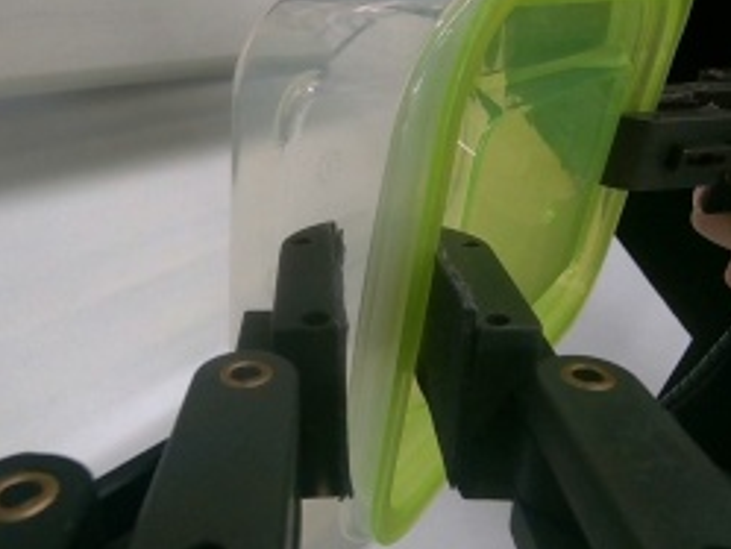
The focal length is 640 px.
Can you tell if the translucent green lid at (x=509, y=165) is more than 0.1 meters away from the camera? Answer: Yes.
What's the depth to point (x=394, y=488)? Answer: ~0.125 meters.
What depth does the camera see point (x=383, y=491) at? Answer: ~0.114 meters.
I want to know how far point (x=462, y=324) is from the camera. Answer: ~0.086 meters.
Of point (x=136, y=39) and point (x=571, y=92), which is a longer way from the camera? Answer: Point (x=136, y=39).
